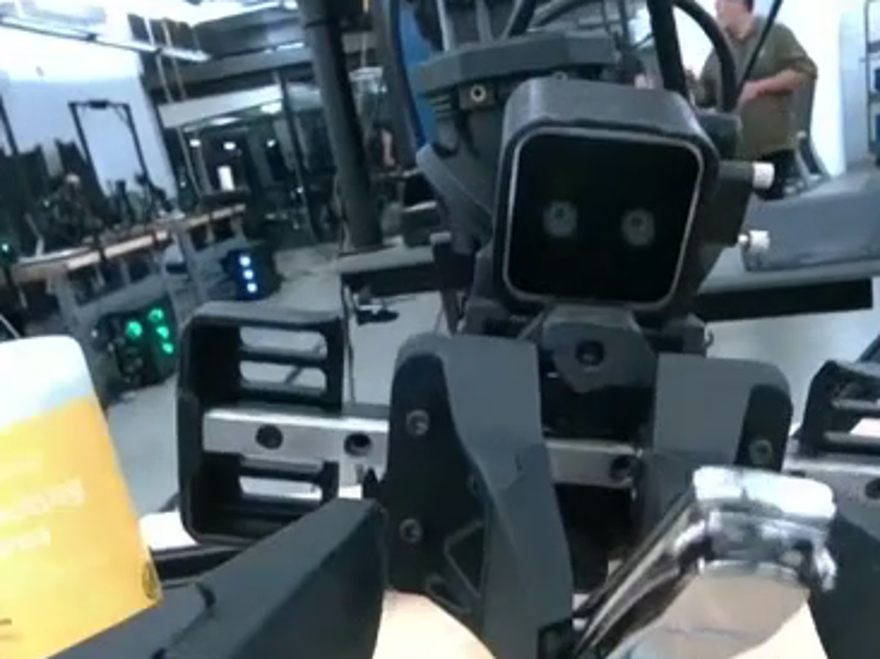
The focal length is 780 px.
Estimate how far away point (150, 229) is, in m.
5.053
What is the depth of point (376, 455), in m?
0.181
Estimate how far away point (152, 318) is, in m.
4.597
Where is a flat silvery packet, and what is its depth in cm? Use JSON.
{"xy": [717, 571], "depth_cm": 8.0}
